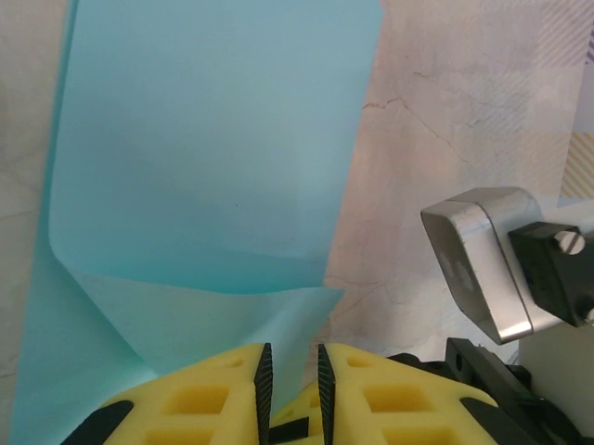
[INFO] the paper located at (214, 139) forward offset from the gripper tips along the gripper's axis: 1.2 inches
